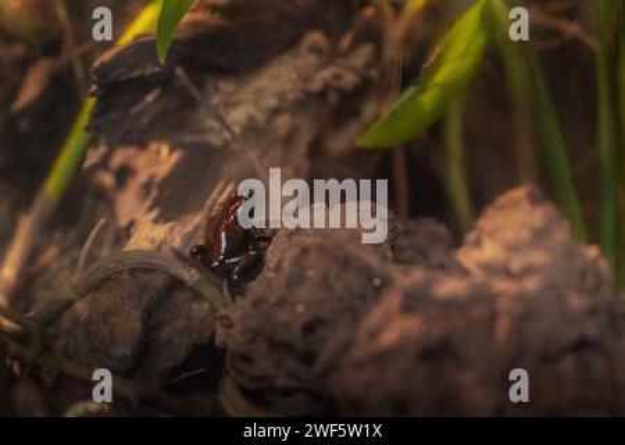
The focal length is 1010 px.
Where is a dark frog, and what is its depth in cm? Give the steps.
Location: (231, 245)
Endpoints: (227, 199), (235, 284)
Span in the image = √((235 − 227)² + (284 − 199)²) = 85 px
Real span ≈ 2.3 cm
Distance = focal length × real span ÷ span in the image = 1010 × 2.3 ÷ 85 = 27.3 cm
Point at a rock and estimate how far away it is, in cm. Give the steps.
Location: (300, 308)
Endpoints: (238, 381), (360, 237)
Span in the image = √((360 − 238)² + (381 − 237)²) = 189 px
Real span ≈ 4.3 cm
Distance = focal length × real span ÷ span in the image = 1010 × 4.3 ÷ 189 = 23.0 cm
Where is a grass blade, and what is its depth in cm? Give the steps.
Location: (457, 164)
Endpoints: (453, 102), (464, 232)
Span in the image = √((464 − 453)² + (232 − 102)²) = 130 px
Real span ≈ 4.1 cm
Distance = focal length × real span ÷ span in the image = 1010 × 4.1 ÷ 130 = 31.9 cm
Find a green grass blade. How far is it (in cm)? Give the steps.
Location: (554, 146)
Endpoints: (528, 47), (579, 239)
Span in the image = √((579 − 528)² + (239 − 47)²) = 199 px
Real span ≈ 5.9 cm
Distance = focal length × real span ÷ span in the image = 1010 × 5.9 ÷ 199 = 29.9 cm
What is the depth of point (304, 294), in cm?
23.0
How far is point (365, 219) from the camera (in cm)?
25.6
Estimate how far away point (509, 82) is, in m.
0.306
